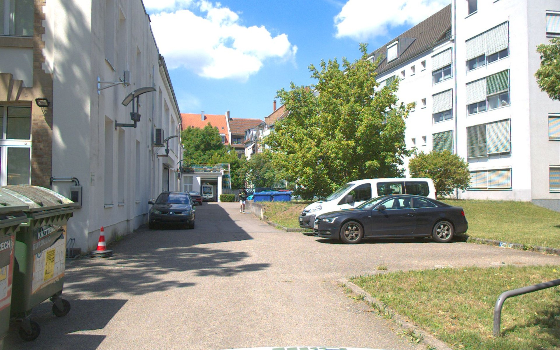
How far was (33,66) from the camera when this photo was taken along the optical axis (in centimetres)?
1052

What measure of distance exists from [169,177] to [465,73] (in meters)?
23.7

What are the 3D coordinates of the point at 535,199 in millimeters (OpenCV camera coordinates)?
(15301, 1610, 28721)

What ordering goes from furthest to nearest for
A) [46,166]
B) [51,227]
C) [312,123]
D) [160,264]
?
[312,123] → [46,166] → [160,264] → [51,227]

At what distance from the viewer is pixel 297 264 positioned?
30.6 feet

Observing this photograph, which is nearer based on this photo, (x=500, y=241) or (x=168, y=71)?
(x=500, y=241)

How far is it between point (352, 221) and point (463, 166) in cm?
1954

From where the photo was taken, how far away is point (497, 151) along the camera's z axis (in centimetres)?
3157

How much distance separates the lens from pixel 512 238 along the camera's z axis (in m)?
13.7

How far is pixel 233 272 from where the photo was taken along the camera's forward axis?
8.28 meters

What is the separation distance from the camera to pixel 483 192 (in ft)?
108

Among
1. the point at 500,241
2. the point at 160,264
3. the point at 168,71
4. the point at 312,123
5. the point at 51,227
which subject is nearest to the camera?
the point at 51,227

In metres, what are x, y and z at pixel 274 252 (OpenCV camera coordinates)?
(-0.26, 1.86, 11.45)

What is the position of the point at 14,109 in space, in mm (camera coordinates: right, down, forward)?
(-6270, -1376, 10923)

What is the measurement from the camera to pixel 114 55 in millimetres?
13365

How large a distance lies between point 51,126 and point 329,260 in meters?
6.75

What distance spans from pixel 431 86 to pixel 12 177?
113ft

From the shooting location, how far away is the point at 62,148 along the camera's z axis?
1042 cm

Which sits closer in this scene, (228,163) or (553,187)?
(553,187)

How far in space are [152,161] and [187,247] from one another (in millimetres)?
11407

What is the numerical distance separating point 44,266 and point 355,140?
21.8 m

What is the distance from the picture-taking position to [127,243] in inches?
528

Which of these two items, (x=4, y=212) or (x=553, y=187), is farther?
(x=553, y=187)
